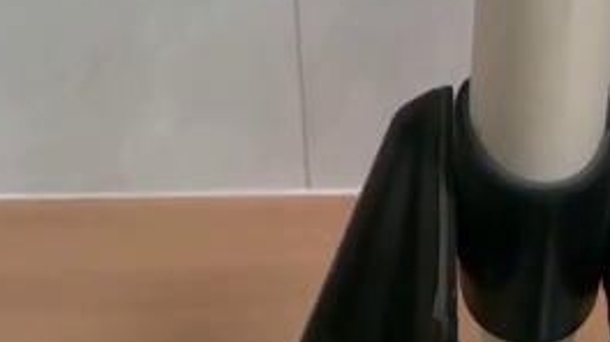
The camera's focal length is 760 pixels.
Between pixel (285, 283) and pixel (135, 105), the object deeper in the scene is pixel (135, 105).
The distance from the camera to pixel (72, 146) is 29.3 inches.
Pixel (423, 35) has a depth from the camera of 25.2 inches.
The distance between the lens and pixel (179, 151) is 28.6 inches.
The distance between the lens and pixel (102, 58) is 27.2 inches.
Pixel (38, 162) appears at a camera distance of 29.7 inches.
